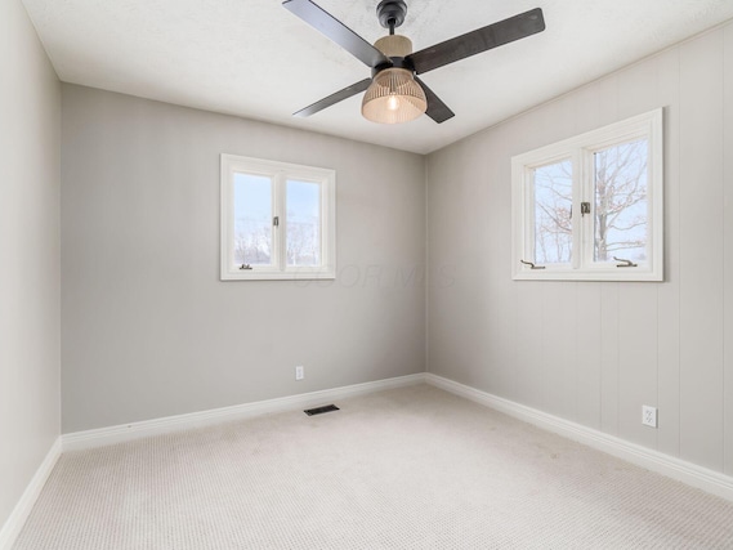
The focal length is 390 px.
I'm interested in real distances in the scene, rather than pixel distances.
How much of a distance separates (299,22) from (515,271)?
238 cm

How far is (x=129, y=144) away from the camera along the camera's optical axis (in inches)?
113

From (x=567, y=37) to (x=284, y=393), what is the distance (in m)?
3.28

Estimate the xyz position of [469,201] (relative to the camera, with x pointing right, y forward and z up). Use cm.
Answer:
(99, 372, 71)

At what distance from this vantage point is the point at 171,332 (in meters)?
3.00

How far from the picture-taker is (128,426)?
284cm

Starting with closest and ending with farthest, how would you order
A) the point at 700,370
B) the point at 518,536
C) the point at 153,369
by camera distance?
the point at 518,536 < the point at 700,370 < the point at 153,369

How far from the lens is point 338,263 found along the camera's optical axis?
3.76 m

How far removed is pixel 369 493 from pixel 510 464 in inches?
36.9

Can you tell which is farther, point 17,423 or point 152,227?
point 152,227

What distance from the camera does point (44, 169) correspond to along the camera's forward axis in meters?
2.32

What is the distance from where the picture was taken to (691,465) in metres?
2.17

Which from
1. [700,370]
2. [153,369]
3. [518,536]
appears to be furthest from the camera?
[153,369]

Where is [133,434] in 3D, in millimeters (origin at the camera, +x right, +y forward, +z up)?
(-1684, 2851, -1154)

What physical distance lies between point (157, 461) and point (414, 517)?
1672mm

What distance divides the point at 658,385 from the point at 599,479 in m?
0.67

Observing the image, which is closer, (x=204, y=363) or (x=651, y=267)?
(x=651, y=267)

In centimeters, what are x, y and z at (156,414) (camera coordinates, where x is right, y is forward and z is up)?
(-157, 294, -104)

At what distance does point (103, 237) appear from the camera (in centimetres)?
278

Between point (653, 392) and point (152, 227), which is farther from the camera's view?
point (152, 227)

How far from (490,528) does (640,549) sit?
0.62 metres

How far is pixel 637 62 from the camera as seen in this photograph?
2400 millimetres

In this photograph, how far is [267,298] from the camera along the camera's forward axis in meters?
3.39
